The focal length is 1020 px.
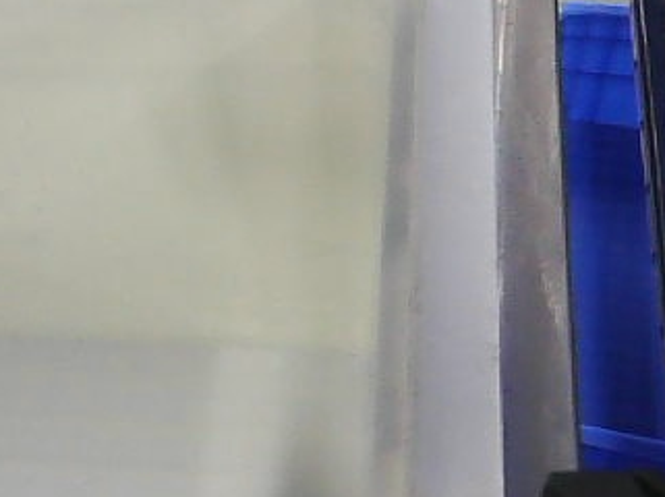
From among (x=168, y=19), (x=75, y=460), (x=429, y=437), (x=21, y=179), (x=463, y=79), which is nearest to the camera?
(x=429, y=437)

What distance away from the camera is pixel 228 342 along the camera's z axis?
384mm

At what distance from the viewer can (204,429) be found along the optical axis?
37.1 cm

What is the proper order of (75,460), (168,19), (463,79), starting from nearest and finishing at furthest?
(463,79)
(168,19)
(75,460)

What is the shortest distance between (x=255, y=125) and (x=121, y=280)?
10.5cm

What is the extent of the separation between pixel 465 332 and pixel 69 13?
133mm

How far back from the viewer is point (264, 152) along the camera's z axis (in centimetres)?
28.1

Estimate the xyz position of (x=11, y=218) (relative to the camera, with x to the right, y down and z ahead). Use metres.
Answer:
(-0.103, -0.010, 0.319)

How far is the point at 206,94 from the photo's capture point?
0.263m

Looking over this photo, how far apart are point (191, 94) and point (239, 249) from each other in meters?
0.076

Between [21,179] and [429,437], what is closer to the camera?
[429,437]

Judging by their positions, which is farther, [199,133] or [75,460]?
[75,460]

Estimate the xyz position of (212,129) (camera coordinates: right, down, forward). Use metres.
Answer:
(-0.033, -0.032, 0.274)

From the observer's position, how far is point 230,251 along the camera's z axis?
12.94 inches

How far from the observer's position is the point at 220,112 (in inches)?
10.57

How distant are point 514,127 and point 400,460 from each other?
0.938 feet

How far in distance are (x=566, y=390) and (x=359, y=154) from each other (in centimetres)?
14.2

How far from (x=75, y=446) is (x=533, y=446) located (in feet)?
0.540

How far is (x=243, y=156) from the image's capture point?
28.3cm

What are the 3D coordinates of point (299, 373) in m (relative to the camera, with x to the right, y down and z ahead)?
(-0.013, 0.047, 0.380)

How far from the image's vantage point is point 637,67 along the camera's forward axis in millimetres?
488

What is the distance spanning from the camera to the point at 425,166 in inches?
7.21

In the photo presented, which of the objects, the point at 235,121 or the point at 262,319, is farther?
the point at 262,319
